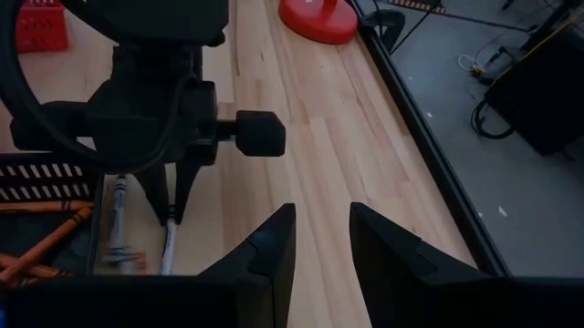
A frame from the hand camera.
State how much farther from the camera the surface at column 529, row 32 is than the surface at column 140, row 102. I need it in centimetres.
The range offset of the surface at column 529, row 32 beyond the surface at column 140, row 102 is 292.4 cm.

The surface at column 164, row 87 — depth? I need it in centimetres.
The surface at column 164, row 87 lies at roughly 17.6 cm from the camera.

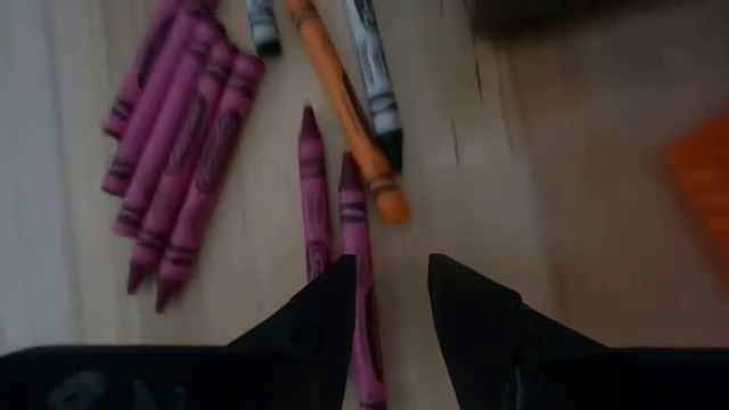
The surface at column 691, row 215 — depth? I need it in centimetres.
The surface at column 691, row 215 lies at roughly 10.7 cm from the camera.

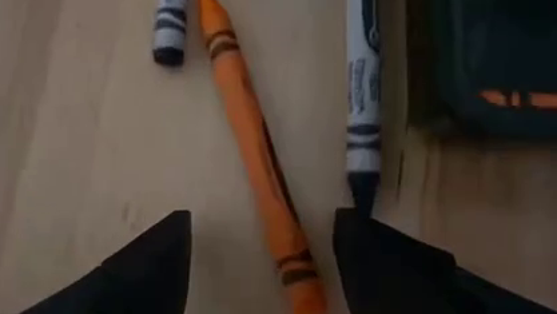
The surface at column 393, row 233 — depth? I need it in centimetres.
The surface at column 393, row 233 lies at roughly 9.4 cm from the camera.

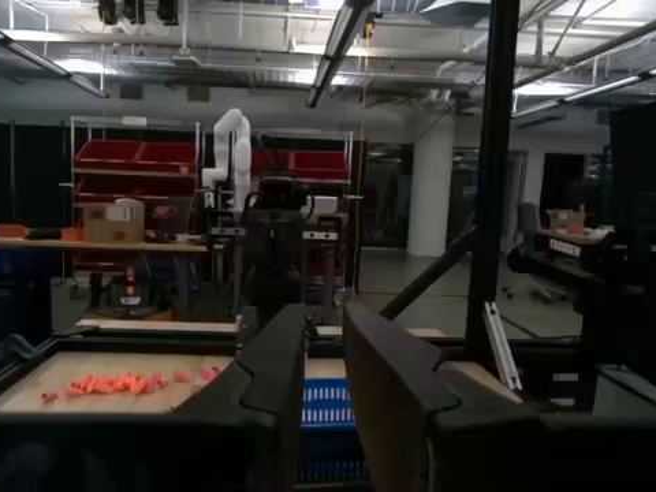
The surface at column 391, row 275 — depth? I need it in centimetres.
The surface at column 391, row 275 lies at roughly 486.5 cm from the camera.

